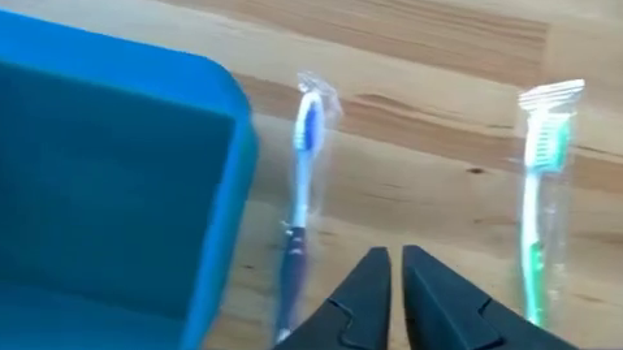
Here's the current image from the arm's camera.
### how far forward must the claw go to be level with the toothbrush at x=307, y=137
114 mm

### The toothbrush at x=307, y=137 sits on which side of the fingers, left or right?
left

